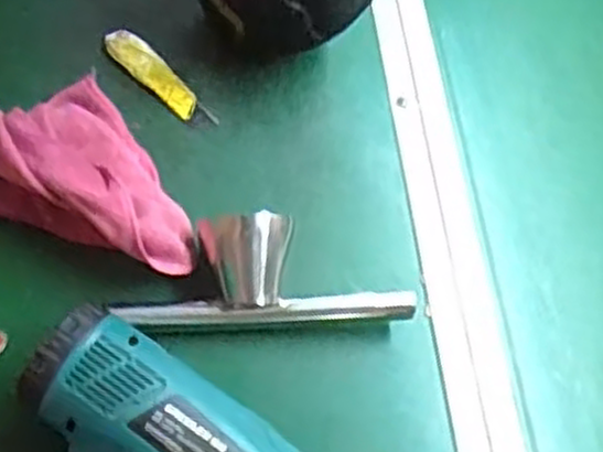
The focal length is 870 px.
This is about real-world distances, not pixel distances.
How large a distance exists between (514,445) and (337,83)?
275mm

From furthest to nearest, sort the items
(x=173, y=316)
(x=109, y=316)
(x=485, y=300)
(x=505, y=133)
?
(x=505, y=133)
(x=485, y=300)
(x=173, y=316)
(x=109, y=316)

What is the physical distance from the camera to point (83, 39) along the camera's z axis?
2.109ft

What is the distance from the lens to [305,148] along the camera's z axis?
621mm

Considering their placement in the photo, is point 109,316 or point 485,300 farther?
point 485,300

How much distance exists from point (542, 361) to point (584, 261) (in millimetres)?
83

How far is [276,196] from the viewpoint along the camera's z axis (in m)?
0.60

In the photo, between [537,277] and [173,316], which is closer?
[173,316]

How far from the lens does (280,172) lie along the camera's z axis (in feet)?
2.00

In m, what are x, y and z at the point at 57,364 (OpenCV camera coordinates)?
(-0.130, 0.074, 0.458)

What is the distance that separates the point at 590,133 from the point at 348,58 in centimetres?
18.6

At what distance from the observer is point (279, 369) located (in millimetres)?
545

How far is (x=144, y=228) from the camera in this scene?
52.3 cm

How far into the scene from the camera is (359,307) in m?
0.54

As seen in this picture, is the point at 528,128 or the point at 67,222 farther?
the point at 528,128

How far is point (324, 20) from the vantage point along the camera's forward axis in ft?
2.00

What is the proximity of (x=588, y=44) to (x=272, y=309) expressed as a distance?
35.7cm

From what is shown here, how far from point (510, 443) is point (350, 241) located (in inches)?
6.22

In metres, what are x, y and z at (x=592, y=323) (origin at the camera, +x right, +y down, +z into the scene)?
(0.189, 0.063, 0.604)

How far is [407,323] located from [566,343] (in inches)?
4.15

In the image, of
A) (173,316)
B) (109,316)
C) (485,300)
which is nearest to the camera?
(109,316)

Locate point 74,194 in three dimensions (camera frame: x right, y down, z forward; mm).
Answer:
(-138, -19, 516)

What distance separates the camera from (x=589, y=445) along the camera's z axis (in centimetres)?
56.2
